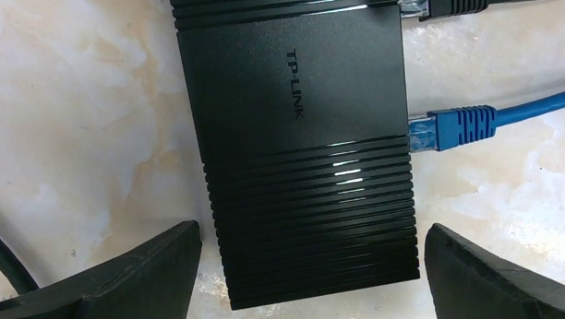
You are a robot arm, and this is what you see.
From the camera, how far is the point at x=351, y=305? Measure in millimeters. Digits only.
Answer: 163
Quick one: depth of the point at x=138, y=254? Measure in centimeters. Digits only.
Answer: 11.1
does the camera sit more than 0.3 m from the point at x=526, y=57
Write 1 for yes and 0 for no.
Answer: 0
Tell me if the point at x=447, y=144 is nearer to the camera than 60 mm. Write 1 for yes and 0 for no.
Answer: 0
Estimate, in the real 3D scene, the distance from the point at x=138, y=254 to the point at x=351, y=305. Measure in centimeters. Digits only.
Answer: 9.3
